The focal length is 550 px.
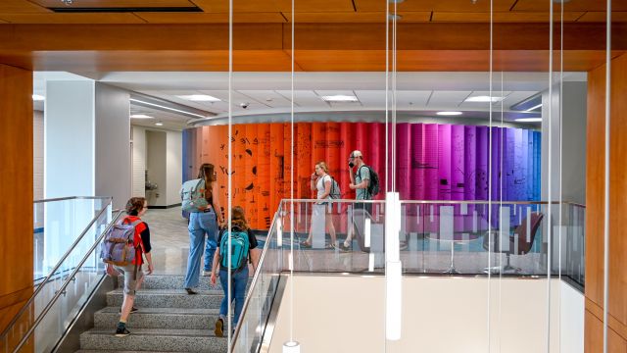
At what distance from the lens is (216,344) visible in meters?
6.71

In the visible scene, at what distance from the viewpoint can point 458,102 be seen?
11219mm

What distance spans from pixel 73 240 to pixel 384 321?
4492 mm

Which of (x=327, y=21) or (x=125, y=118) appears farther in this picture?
(x=125, y=118)

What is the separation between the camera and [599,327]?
5512 millimetres

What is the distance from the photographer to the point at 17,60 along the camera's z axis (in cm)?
529

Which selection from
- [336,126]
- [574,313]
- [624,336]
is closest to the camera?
[624,336]

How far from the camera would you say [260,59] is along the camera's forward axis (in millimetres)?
5129

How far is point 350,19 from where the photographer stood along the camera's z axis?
15.0 feet

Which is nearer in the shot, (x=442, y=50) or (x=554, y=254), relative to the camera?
(x=442, y=50)

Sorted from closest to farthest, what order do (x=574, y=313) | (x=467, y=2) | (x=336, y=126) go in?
1. (x=467, y=2)
2. (x=574, y=313)
3. (x=336, y=126)

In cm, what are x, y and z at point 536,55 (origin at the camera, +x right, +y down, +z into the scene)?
(195, -106, 479)

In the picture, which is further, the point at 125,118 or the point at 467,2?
the point at 125,118

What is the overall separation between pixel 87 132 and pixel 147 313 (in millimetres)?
2807

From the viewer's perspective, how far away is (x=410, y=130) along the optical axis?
1220 cm

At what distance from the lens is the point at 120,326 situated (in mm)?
6770

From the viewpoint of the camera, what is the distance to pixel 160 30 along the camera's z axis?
477 centimetres

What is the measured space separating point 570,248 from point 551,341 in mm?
1208

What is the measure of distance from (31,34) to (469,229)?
5951 mm

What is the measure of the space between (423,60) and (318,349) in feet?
16.5

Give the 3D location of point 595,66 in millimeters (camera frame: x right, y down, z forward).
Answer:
(2719, -1064, 5277)

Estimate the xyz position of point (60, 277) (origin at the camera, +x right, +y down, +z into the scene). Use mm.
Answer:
(-3188, 1277, 6883)

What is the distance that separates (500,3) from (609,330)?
337 cm
